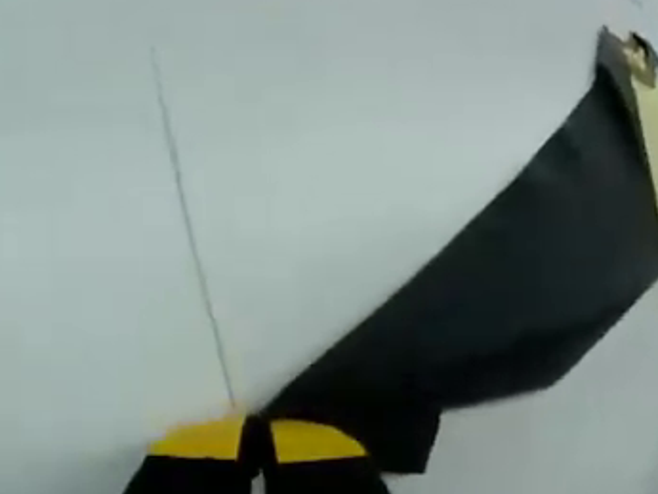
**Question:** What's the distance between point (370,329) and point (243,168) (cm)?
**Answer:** 7.6 cm.

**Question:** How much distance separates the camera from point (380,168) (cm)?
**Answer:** 16.8 cm.

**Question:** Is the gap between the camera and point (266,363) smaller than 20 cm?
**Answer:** Yes.

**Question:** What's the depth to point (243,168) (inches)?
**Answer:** 5.9 in.

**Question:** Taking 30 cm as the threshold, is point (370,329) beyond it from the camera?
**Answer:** No.

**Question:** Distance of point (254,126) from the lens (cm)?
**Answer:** 15.4 cm.

